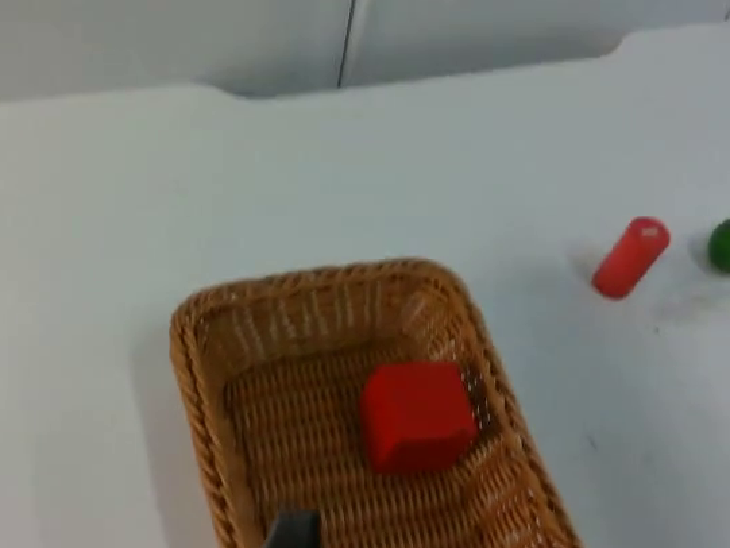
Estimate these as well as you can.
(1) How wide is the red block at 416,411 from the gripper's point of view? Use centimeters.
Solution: 6.4
